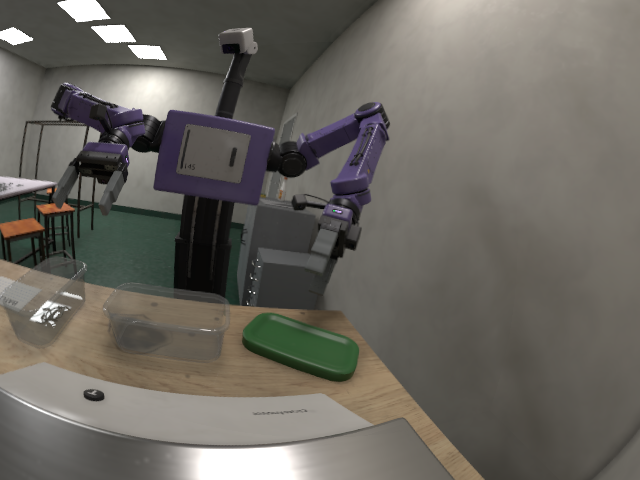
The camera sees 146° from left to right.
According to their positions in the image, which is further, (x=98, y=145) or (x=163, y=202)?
(x=163, y=202)

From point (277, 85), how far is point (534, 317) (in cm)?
483.4

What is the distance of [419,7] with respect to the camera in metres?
0.906

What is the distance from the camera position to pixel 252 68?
3293mm

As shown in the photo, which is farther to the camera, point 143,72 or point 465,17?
point 143,72

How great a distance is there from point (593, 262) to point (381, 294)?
83.8cm

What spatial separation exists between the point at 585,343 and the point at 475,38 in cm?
106.2

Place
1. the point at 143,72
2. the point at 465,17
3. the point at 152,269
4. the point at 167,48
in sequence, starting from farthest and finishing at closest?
the point at 143,72 > the point at 167,48 > the point at 152,269 > the point at 465,17

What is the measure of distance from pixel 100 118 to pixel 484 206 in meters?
0.948

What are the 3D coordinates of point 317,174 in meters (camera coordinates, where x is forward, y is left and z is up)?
(2.027, 0.021, 0.540)

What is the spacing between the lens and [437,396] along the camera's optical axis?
26.13 inches

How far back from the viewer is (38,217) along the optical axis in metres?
1.153

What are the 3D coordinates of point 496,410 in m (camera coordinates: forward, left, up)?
(0.458, -0.486, -0.470)

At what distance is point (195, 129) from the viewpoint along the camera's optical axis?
23.98 inches

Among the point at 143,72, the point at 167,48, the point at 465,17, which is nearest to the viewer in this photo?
the point at 465,17

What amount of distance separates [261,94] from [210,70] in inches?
42.23

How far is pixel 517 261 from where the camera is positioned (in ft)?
1.706

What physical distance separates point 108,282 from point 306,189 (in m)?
2.020

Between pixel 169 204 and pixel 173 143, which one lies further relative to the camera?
pixel 169 204

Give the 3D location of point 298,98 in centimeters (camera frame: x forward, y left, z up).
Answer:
(326.4, 31.3, 206.3)

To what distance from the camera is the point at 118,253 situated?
2.201m

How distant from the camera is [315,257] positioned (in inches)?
14.97

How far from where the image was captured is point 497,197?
23.53 inches
